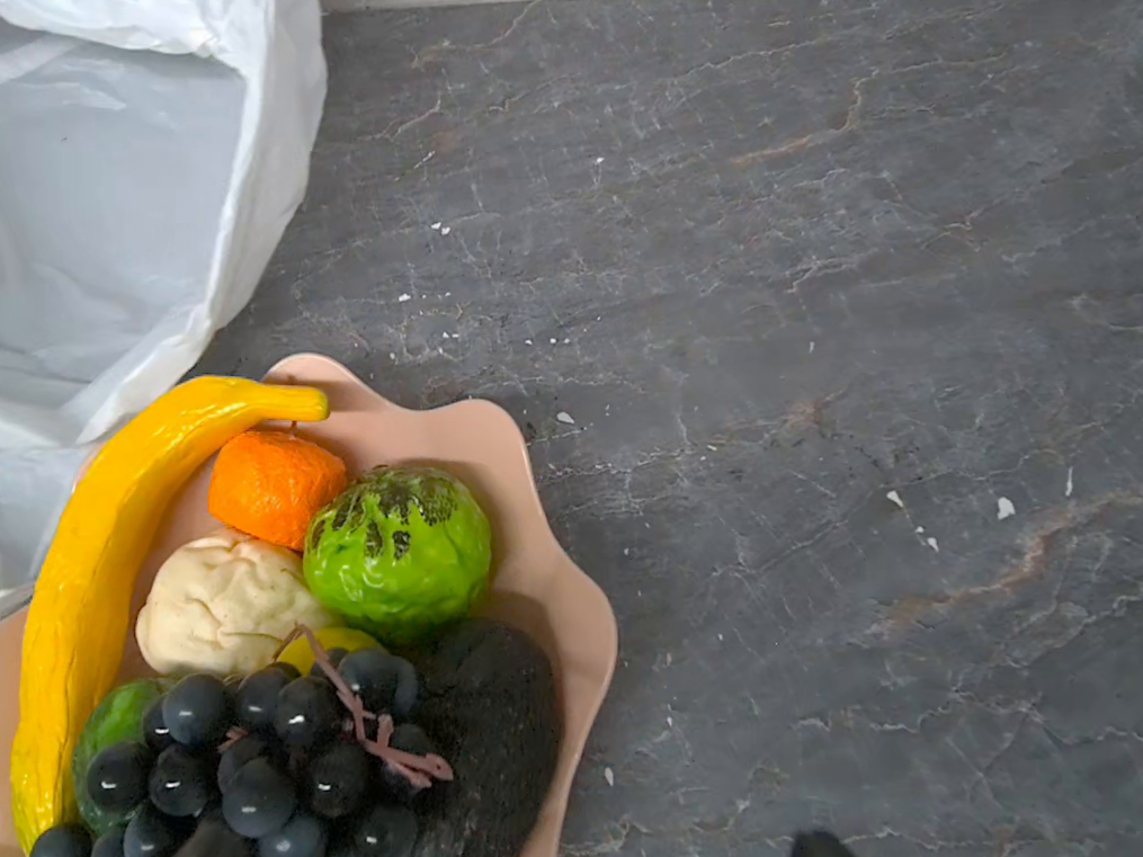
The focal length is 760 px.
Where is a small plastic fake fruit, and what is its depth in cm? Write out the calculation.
Position in the image: (396, 550)
Opposite edges: (332, 611), (474, 496)
Size in pixels = sqrt((474 - 332)**2 + (611 - 496)**2) = 183 px
Physical size ~ 6.6 cm
Depth = focal length * physical size / size in pixels = 760 * 6.6 / 183 = 27.4 cm
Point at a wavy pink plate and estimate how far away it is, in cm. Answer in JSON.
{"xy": [574, 630], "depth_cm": 28.4}
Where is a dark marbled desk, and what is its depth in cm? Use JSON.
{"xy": [886, 341], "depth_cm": 39.7}
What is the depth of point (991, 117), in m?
0.464
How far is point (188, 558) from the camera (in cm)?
30.1
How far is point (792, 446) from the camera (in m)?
0.375
